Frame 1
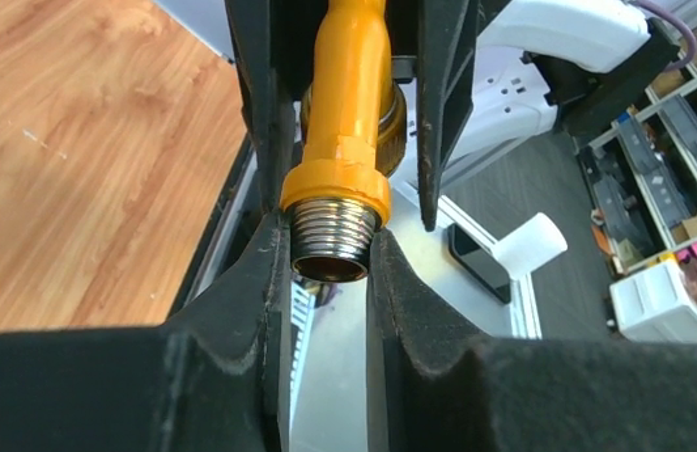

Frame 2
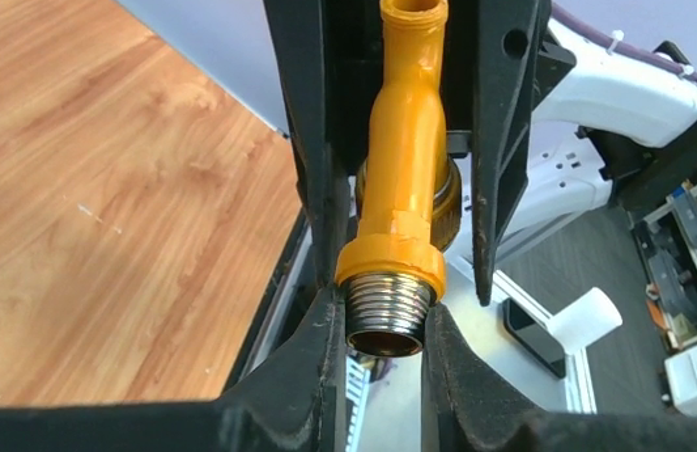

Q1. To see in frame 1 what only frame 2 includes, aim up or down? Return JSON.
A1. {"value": "up"}

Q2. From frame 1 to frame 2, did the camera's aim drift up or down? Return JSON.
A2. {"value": "up"}

